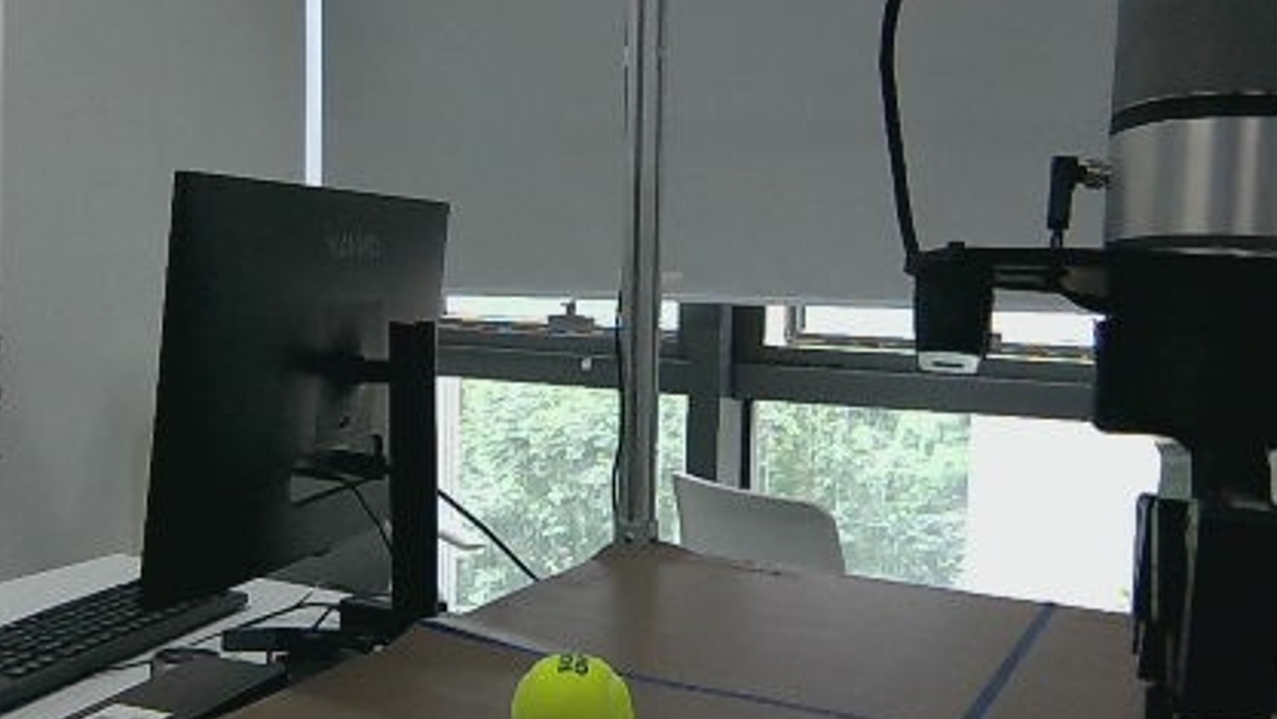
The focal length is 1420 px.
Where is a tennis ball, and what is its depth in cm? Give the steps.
Position in the image: (568, 705)
Edges: (512, 714), (632, 714)
Apparent span = 632 − 512 = 120 px
True span ≈ 6.7 cm
Depth = focal length × true span ÷ apparent span = 1420 × 6.7 ÷ 120 = 79.3 cm
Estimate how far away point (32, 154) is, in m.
2.347
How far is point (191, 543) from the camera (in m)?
1.039
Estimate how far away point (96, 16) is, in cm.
246.5
